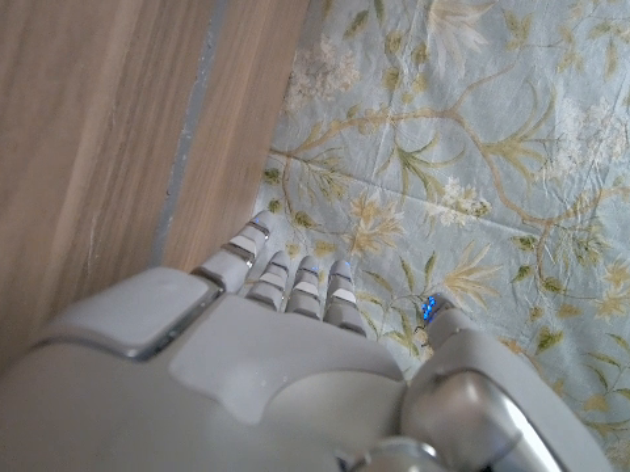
Find a flowered curtain and give the pixel.
column 532, row 156

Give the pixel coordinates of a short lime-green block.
Short lime-green block not found

